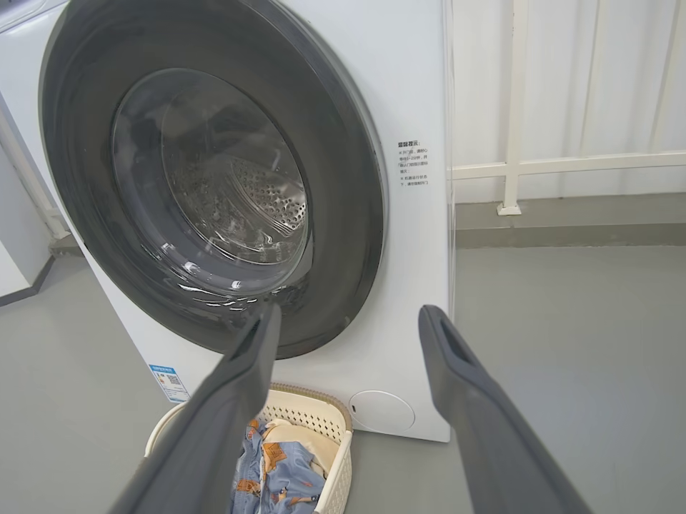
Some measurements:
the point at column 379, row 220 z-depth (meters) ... 0.346
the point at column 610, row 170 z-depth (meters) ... 1.105
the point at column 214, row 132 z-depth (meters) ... 0.446
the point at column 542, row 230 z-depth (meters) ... 1.088
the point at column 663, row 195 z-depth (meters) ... 1.104
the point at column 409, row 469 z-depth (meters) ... 0.556
